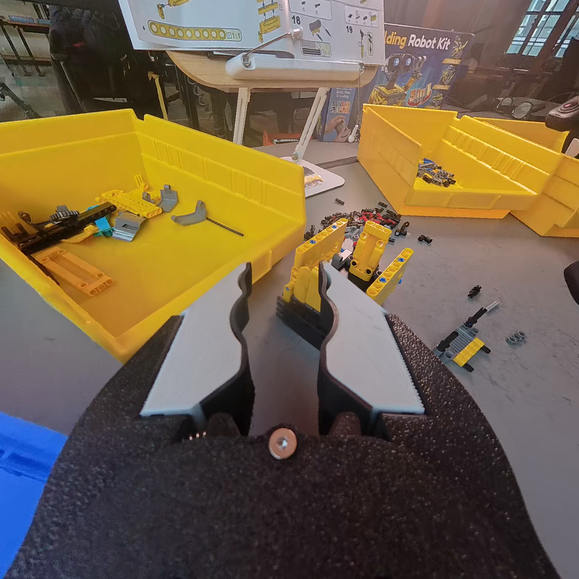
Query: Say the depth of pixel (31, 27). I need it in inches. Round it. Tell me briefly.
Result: About 129 inches from the camera.
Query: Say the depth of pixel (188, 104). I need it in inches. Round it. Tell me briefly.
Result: About 65 inches from the camera.
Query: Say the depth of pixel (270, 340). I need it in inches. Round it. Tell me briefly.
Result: About 8 inches from the camera.
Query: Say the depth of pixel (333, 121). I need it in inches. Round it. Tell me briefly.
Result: About 24 inches from the camera.
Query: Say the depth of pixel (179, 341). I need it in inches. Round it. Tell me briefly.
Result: About 3 inches from the camera.
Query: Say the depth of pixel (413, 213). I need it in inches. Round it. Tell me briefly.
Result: About 15 inches from the camera.
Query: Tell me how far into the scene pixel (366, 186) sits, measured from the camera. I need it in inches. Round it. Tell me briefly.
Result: Maybe 18 inches.
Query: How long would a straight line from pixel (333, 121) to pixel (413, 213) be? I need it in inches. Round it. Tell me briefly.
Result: 15 inches
